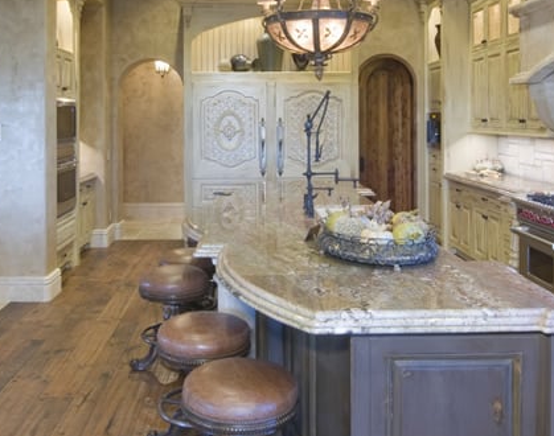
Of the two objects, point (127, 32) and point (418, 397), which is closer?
point (418, 397)

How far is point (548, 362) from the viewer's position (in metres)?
2.06

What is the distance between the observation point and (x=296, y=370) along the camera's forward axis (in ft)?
9.48

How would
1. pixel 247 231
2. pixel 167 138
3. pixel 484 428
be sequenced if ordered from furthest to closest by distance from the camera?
pixel 167 138
pixel 247 231
pixel 484 428

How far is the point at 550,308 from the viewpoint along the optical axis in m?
2.04

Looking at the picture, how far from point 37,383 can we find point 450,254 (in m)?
2.54

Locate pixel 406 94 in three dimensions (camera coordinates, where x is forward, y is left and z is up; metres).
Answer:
(9.30, -1.70, 1.62)

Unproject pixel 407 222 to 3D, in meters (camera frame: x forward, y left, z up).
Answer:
(2.66, -0.49, -0.02)

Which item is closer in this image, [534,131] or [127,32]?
[534,131]

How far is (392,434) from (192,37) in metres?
7.00

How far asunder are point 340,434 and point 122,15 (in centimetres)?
735

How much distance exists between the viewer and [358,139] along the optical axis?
9189 millimetres

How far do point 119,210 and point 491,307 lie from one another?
7.84 metres

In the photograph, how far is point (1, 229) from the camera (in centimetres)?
617

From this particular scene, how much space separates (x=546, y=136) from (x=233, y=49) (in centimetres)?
457

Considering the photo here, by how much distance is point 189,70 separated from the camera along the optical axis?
846 cm

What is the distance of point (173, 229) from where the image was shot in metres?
10.2

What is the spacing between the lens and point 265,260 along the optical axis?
108 inches

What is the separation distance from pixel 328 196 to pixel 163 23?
4.61 meters

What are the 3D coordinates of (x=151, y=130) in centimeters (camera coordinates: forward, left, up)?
(1153, 194, 139)

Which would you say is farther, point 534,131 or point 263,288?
point 534,131

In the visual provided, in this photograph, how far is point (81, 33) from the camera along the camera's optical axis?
27.9ft

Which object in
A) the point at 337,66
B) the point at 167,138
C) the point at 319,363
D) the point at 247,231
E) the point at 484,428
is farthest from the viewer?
the point at 167,138
